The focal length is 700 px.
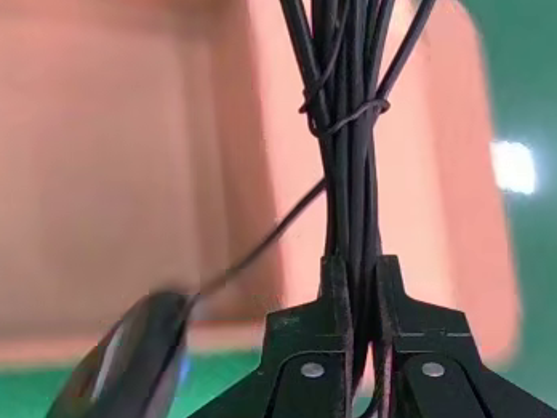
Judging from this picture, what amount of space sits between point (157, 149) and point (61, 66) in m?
0.07

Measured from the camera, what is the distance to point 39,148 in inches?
16.31

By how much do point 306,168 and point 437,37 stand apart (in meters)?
0.17

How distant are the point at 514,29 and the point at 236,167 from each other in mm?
343

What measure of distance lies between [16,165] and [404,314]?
327 mm

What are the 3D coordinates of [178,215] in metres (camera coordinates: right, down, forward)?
(-0.061, 0.005, 0.440)

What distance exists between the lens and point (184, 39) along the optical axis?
472 mm

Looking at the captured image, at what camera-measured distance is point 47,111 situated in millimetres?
421

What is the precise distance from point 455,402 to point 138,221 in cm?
34.5

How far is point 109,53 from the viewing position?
448mm

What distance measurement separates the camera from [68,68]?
434 millimetres

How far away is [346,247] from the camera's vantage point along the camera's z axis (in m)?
0.15

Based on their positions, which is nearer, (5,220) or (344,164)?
(344,164)

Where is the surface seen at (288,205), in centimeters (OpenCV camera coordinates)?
(0.7, -0.1, 42.2)

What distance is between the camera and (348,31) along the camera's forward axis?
0.470 ft

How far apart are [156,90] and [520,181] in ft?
1.09

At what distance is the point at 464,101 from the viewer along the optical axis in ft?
1.73

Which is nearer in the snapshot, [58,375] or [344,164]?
[344,164]

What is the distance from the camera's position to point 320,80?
0.473 ft

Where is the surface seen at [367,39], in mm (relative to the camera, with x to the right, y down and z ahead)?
(18, -34, 146)
